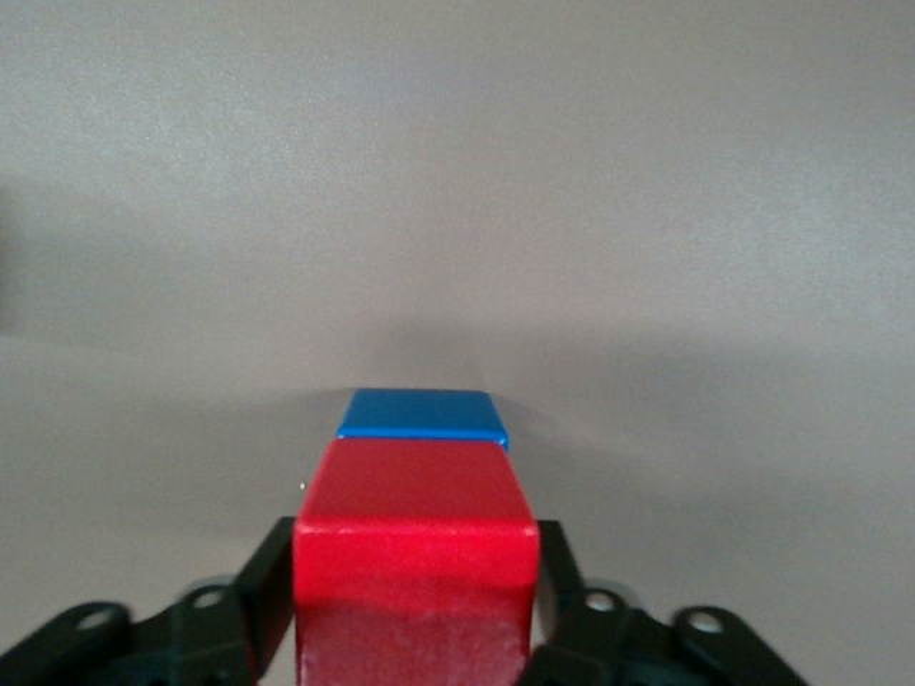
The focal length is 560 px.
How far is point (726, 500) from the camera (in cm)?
21.9
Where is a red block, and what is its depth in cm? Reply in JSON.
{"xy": [415, 550], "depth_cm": 11.4}
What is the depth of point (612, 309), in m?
0.203
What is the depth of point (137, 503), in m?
0.206
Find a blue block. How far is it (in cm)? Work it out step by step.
Pixel: (425, 413)
Edge pixels: (347, 409), (502, 421)
Apparent size = √((502 - 347)² + (421 - 409)²) = 155 px
Actual size ≈ 4.9 cm
Distance from the camera = focal length · actual size / apparent size = 560 · 4.9 / 155 = 17.7 cm
